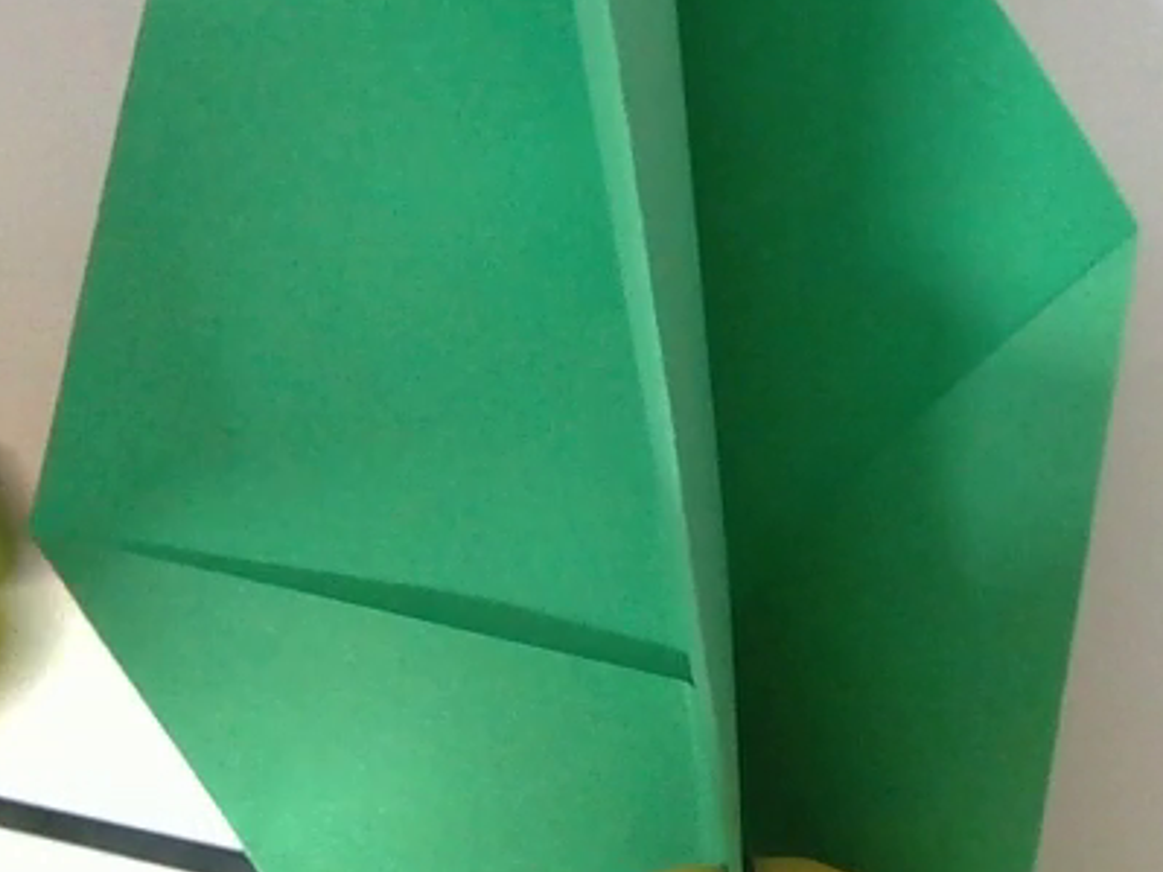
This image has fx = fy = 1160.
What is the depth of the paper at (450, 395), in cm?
9.5
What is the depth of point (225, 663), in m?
0.098
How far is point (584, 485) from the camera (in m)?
0.091
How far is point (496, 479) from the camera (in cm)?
9.2
